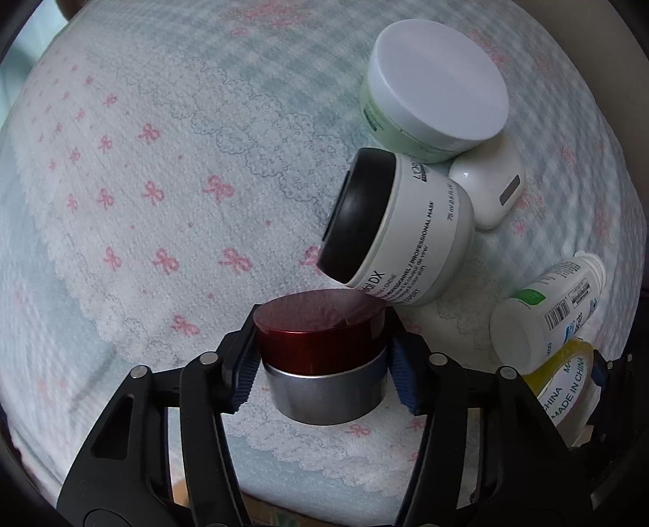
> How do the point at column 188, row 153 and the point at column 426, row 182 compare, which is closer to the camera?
The point at column 426, row 182
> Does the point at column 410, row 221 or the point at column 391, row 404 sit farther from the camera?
The point at column 391, row 404
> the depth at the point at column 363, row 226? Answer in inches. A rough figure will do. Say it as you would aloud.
Three inches
